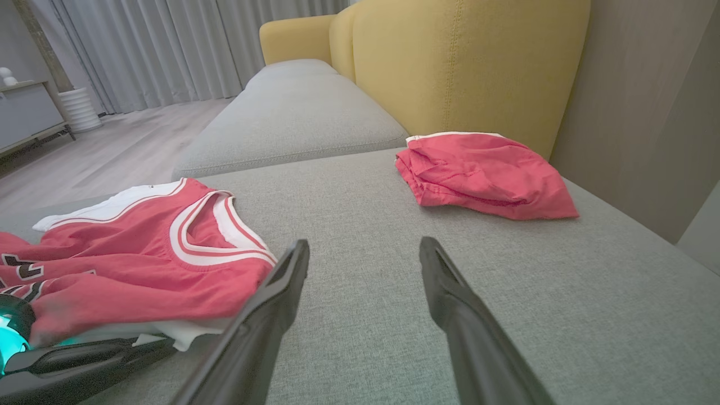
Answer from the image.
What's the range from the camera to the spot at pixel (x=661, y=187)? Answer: 450 mm
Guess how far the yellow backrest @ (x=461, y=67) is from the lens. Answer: 515 mm
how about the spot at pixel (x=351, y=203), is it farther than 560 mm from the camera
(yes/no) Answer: no
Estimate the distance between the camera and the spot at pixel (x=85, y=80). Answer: 2752 mm
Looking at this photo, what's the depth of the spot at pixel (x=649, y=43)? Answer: 418 mm
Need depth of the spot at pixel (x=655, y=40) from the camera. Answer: 408 mm
